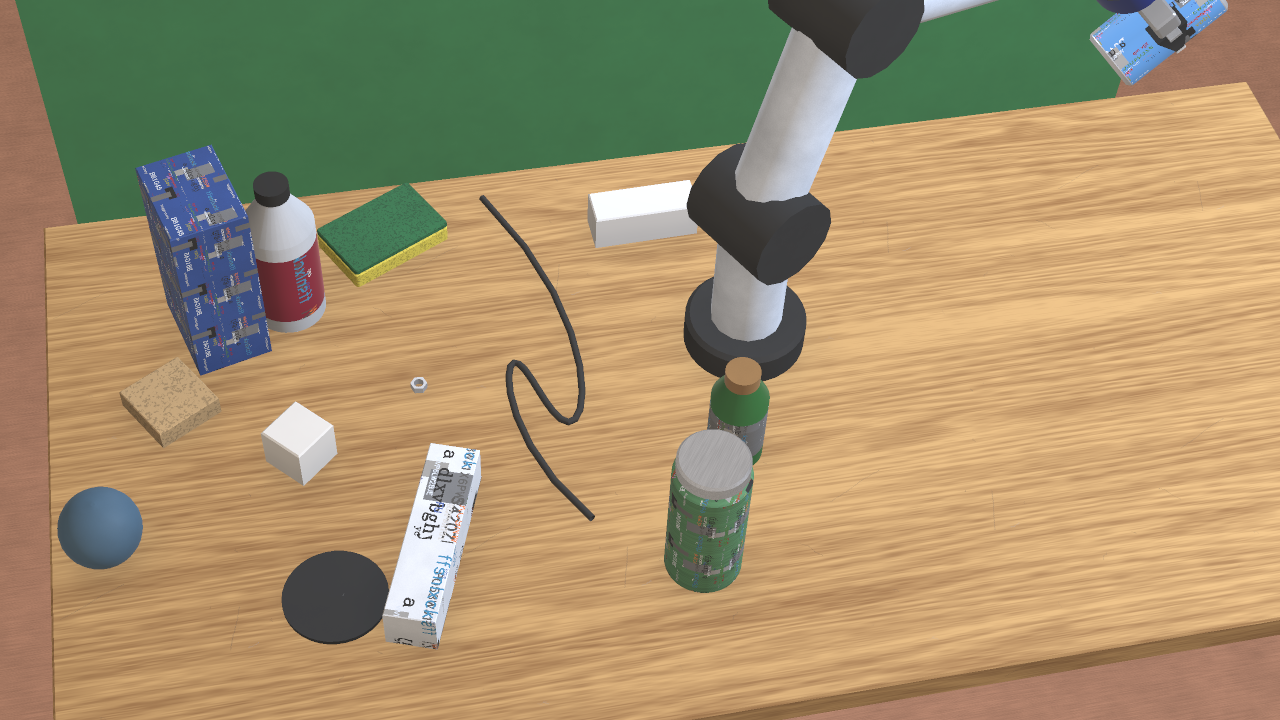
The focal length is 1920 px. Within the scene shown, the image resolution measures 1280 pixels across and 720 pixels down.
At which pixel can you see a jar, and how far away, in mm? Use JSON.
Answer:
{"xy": [708, 510], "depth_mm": 1473}

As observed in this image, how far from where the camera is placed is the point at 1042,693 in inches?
99.91

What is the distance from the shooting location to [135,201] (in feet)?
7.005

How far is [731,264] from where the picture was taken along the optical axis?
1629mm

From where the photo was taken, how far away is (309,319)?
1725 mm

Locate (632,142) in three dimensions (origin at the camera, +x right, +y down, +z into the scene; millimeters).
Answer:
(-9, -252, 2225)

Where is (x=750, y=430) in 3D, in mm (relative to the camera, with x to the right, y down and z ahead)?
(93, 59, 1608)

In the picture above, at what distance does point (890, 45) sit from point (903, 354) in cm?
35.0

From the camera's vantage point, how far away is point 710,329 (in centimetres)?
170.3

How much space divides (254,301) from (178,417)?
0.388 feet

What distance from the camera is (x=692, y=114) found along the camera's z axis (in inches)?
86.98

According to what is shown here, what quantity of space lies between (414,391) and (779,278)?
339 millimetres

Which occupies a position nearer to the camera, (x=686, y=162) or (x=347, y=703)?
(x=347, y=703)

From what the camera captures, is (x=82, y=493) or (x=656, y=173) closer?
(x=82, y=493)

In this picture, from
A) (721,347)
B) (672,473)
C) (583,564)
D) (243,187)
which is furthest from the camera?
(243,187)

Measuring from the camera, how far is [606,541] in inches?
62.98

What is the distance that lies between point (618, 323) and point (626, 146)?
0.525m

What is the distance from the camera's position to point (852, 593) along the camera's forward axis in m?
1.577
